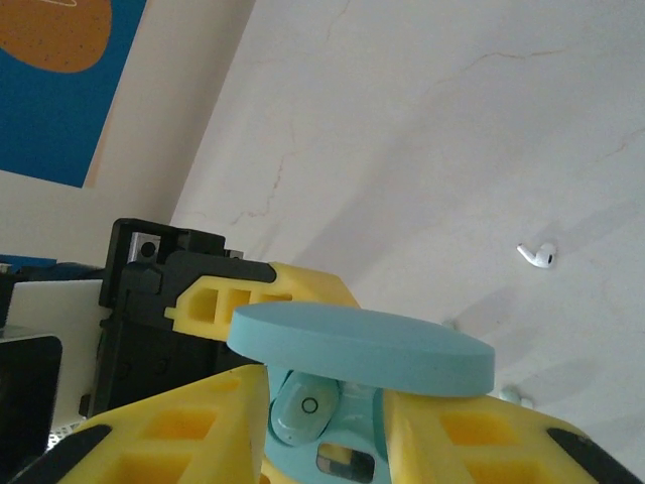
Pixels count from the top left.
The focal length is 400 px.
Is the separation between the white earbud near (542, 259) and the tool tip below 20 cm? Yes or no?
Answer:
No
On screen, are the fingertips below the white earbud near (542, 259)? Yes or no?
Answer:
Yes
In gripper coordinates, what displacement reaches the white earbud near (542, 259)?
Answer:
18.9 cm right, 9.4 cm down, 23.0 cm forward
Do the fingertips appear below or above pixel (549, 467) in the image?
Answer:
Above
